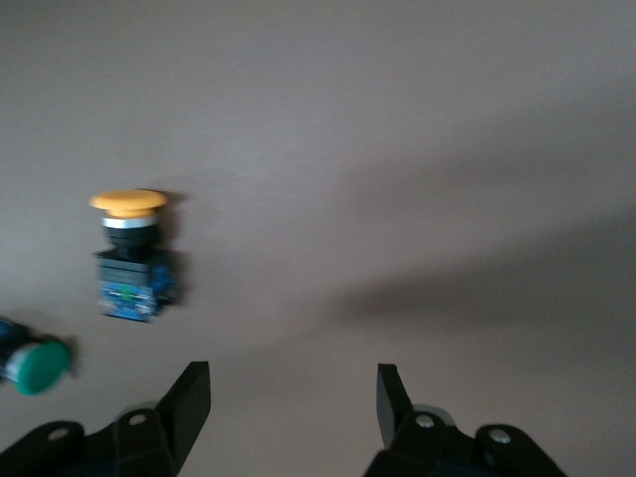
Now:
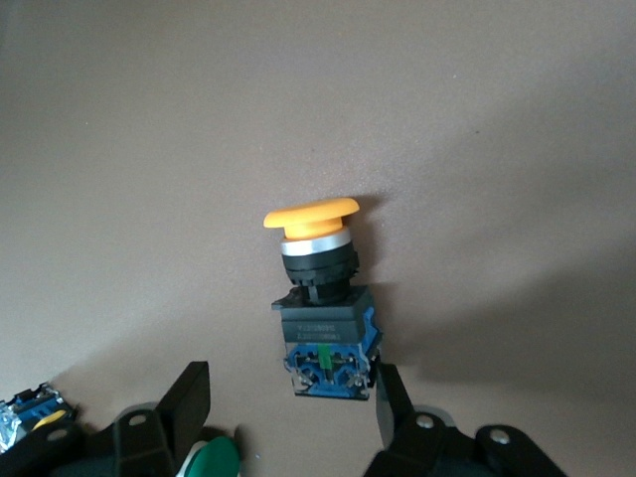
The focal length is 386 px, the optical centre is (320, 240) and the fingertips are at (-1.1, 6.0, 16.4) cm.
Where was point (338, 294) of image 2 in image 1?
[141, 255]
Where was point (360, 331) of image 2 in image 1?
[150, 281]
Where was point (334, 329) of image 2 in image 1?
[133, 277]
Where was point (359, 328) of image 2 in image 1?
[150, 279]
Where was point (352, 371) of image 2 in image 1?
[142, 304]
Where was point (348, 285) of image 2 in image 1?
[150, 250]
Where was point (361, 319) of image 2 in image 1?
[152, 273]
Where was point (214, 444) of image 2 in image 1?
[47, 346]
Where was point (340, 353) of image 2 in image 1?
[137, 292]
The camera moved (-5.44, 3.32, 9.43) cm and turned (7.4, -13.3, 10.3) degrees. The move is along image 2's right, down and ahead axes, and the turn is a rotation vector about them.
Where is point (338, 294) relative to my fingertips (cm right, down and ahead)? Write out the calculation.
Same point in image 1: (141, 255)
Lens distortion: small
Without the rotation = (141, 255) rotated by (-7.4, 13.3, -10.3) degrees = (248, 325)
Parallax in x = 248 - 338 = -90 px
Pixels from centre = 248 - 320 = -72 px
Depth = (focal length · move right - pixels from centre · move ahead) / parallax = (386 · (-5.44) - (-72) · 9.43) / (-90) = (-2099.84 - (-678.96)) / (-90) = -1420.88 / (-90) = 15.8 cm
Right of the camera = (x - centre x) · depth / focal length = (338 - 320) · 15.8 / 386 = 0.7 cm
Down from the camera = (y - centre y) · depth / focal length = (294 - 240) · 15.8 / 386 = 2.2 cm
Offset = (right, down, depth) - fingertips = (0.7, 2.2, 15.8) - (-1.1, 6.0, 16.4) = (1.8, -3.8, -0.6) cm
Would the fingertips close on that exact spot? no
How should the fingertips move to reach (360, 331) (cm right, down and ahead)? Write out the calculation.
Same point in image 1: (150, 281)
Lens distortion: small
Without the rotation = (150, 281) rotated by (-7.4, 13.3, -10.3) degrees = (259, 349)
Parallax in x = 259 - 360 = -101 px
Pixels from centre = 259 - 320 = -61 px
Depth = (focal length · move right - pixels from centre · move ahead) / parallax = (386 · (-5.44) - (-61) · 9.43) / (-101) = (-2099.84 - (-575.23)) / (-101) = -1524.61 / (-101) = 15.1 cm
Right of the camera = (x - centre x) · depth / focal length = (360 - 320) · 15.1 / 386 = 1.6 cm
Down from the camera = (y - centre y) · depth / focal length = (331 - 240) · 15.1 / 386 = 3.6 cm
Offset = (right, down, depth) - fingertips = (1.6, 3.6, 15.1) - (-1.1, 6.0, 16.4) = (2.7, -2.4, -1.3) cm
Would the fingertips close on that exact spot? no
